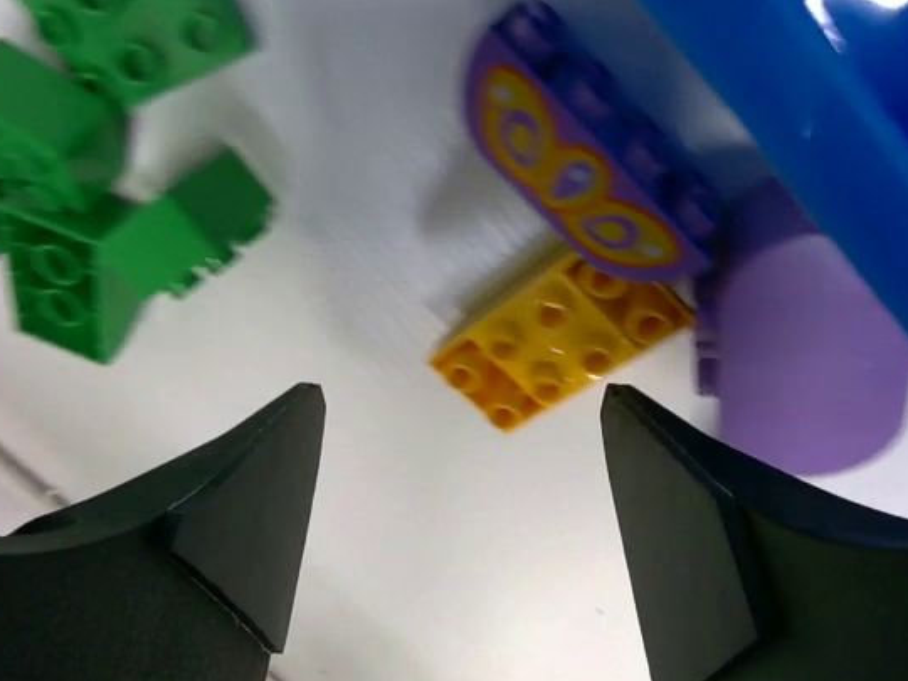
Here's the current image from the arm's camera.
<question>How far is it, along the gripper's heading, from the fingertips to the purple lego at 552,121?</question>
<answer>About 0.024 m</answer>
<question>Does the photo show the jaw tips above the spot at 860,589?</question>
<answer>Yes</answer>
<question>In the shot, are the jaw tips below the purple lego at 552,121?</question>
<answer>Yes</answer>
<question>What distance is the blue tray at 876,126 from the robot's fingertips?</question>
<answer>About 0.103 m</answer>
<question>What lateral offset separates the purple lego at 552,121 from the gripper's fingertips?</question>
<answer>0.018 m to the right</answer>
